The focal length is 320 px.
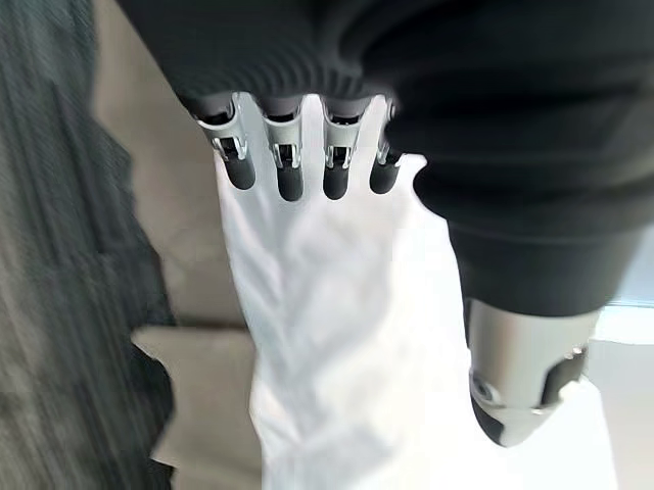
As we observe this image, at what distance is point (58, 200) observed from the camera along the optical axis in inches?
20.98

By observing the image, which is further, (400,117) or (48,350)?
(48,350)

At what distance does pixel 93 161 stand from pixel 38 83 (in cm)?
13.4

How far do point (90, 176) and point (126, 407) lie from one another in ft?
1.452

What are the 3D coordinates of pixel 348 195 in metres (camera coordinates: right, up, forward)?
(0.013, 0.058, 0.270)

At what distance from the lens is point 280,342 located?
0.309 metres

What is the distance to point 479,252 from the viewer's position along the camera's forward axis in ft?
0.198

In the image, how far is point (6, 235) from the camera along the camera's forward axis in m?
0.485

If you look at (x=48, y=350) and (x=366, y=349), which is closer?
(x=366, y=349)

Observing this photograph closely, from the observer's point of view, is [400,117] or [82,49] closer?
[400,117]

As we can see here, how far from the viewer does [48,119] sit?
0.521 meters

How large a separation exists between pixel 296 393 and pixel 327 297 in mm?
104

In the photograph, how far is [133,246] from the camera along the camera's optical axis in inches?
24.57

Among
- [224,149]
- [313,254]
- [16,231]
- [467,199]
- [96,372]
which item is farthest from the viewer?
[96,372]

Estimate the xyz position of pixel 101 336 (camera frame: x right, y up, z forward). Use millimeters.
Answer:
(-427, -134, 590)

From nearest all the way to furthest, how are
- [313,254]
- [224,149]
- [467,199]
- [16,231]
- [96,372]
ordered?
[467,199]
[224,149]
[313,254]
[16,231]
[96,372]

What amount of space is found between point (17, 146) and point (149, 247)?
9.68 inches

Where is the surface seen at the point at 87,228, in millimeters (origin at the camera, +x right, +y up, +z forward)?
(-435, 62, 566)

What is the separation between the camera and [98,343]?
586mm

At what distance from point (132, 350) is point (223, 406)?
36.0 centimetres

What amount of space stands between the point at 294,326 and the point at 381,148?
0.198 metres

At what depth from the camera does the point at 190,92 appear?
8.1 centimetres

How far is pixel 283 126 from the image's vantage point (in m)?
0.133
